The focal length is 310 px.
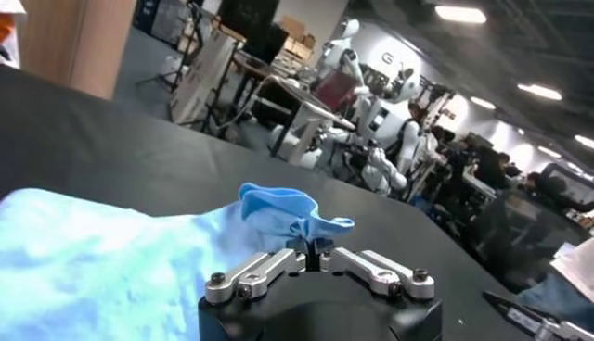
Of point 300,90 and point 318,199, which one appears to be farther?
point 300,90

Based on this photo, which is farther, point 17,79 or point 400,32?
point 400,32

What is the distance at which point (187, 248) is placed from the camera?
28.4 centimetres

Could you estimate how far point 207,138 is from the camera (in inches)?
22.60

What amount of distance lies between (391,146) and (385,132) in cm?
10.9

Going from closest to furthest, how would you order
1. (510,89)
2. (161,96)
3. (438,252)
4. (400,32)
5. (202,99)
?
1. (438,252)
2. (202,99)
3. (161,96)
4. (510,89)
5. (400,32)

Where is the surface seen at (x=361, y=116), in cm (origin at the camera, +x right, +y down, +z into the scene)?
(47.2, -40.9, 224.8)

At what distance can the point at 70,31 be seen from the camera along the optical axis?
1.499 metres

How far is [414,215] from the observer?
2.718ft

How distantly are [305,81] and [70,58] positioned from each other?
2.091 m

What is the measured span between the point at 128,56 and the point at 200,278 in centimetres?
411.4

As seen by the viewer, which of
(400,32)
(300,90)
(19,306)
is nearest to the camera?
(19,306)

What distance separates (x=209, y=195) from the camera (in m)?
0.418

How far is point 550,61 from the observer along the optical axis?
473.4 cm

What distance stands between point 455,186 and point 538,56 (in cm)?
334.9

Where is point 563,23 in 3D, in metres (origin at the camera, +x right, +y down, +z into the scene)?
(3.623, -2.014, 4.112)

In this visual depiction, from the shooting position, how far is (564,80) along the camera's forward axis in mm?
4801

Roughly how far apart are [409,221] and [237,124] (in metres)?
2.943

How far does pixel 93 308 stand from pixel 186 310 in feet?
0.207

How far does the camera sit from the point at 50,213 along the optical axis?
0.251 meters

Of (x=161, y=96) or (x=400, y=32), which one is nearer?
(x=161, y=96)

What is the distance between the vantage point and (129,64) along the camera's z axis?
3397 mm

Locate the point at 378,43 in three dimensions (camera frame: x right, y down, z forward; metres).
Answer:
(1.638, -2.611, 6.157)
